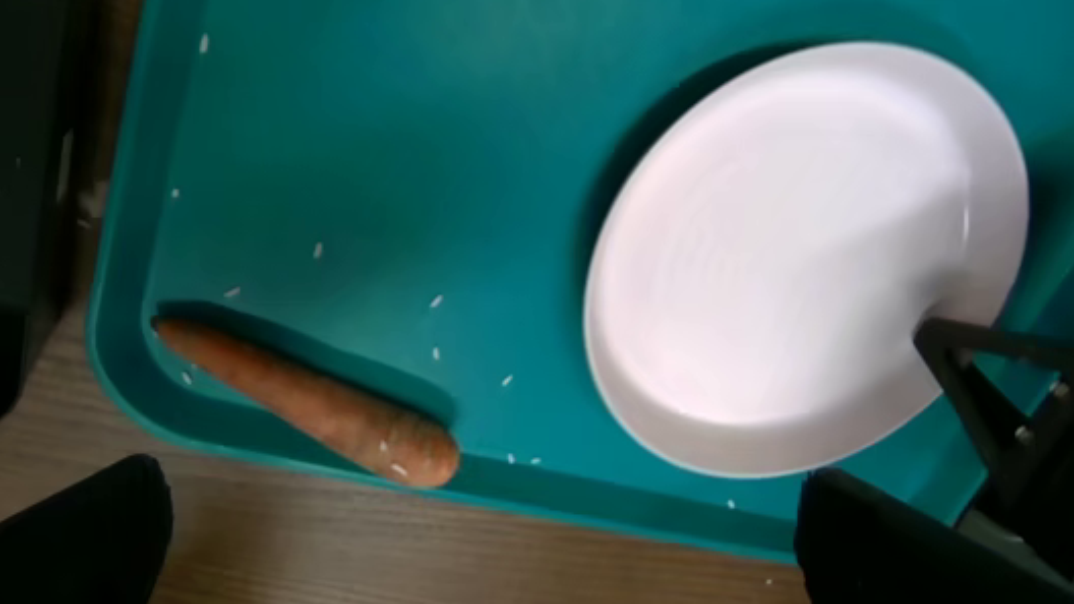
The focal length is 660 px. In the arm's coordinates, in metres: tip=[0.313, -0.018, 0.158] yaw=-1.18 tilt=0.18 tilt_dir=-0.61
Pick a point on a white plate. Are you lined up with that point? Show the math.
White plate: at (816, 220)
Going straight down, the gripper lands at: (418, 196)
Offset right in the image ~ 0.165 m
Offset up in the image ~ -0.015 m
Image right, in the arm's axes = (cos(yaw), sin(yaw)) = (cos(-1.18), sin(-1.18)) = (0.381, -0.925)
Image up, in the arm's axes = (-sin(yaw), cos(yaw)) = (0.925, 0.381)
Move = offset right * image right + offset up * image up = 0.165 * (0.381, -0.925) + (-0.015) * (0.925, 0.381) = (0.049, -0.158) m
Goal = tip + move = (0.313, -0.018) + (0.049, -0.158) = (0.362, -0.176) m
Length of the move = sqrt(0.049**2 + (-0.158)**2) = 0.165 m
Lined up (within 0.02 m)? 0.165 >= 0.02, so no
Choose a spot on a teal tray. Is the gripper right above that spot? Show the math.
Teal tray: at (468, 41)
Going straight down, the gripper lands at: (418, 196)
Offset right in the image ~ 0.020 m
Offset up in the image ~ 0.056 m
Image right, in the arm's axes = (cos(yaw), sin(yaw)) = (cos(-1.18), sin(-1.18)) = (0.381, -0.925)
Image up, in the arm's axes = (-sin(yaw), cos(yaw)) = (0.925, 0.381)
Move = offset right * image right + offset up * image up = 0.020 * (0.381, -0.925) + 0.056 * (0.925, 0.381) = (0.059, 0.003) m
Goal = tip + move = (0.313, -0.018) + (0.059, 0.003) = (0.372, -0.015) m
Length of the move = sqrt(0.059**2 + 0.003**2) = 0.059 m
Lined up (within 0.02 m)? 0.059 >= 0.02, so no
